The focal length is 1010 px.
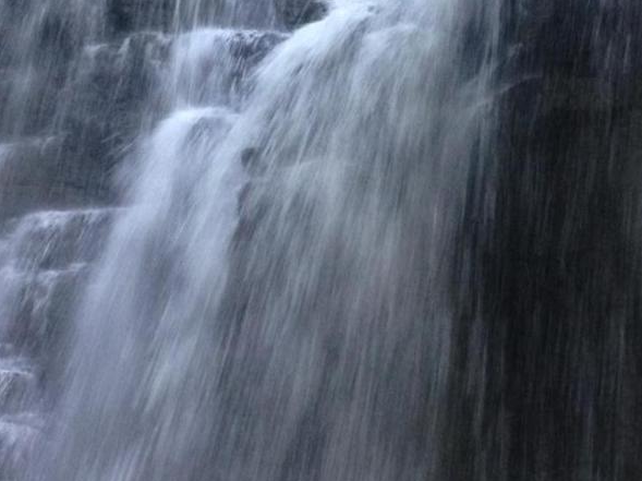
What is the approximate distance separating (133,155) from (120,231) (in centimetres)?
130

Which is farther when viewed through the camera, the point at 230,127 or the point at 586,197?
the point at 230,127

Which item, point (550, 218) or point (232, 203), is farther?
point (232, 203)

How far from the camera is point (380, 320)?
302 inches

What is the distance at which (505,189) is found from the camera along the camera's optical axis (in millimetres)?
7464

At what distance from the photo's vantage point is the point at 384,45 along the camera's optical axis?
9086 millimetres

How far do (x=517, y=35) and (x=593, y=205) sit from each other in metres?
1.85

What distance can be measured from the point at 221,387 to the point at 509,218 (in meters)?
2.63

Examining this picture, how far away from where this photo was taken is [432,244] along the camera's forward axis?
25.3ft

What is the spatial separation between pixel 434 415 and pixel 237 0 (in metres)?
6.77

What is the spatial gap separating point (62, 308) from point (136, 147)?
2274mm

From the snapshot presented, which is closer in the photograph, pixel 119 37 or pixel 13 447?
pixel 13 447

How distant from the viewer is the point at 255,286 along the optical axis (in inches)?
327

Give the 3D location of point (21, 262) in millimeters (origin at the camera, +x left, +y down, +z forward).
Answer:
(2932, 211, 9872)

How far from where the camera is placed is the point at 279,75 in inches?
390

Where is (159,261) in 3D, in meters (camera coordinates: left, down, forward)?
(1.49, 0.19, 9.31)

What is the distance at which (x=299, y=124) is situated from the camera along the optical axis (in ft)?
29.8

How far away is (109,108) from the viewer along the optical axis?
37.4 ft

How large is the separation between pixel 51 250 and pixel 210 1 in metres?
4.03

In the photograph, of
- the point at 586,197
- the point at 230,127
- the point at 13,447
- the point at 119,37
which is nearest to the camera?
the point at 586,197

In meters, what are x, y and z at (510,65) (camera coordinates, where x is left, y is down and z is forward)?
(-1.51, -1.39, 8.02)

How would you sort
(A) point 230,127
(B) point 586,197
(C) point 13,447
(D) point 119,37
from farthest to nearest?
(D) point 119,37, (A) point 230,127, (C) point 13,447, (B) point 586,197

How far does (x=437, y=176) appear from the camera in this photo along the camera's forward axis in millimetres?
7919
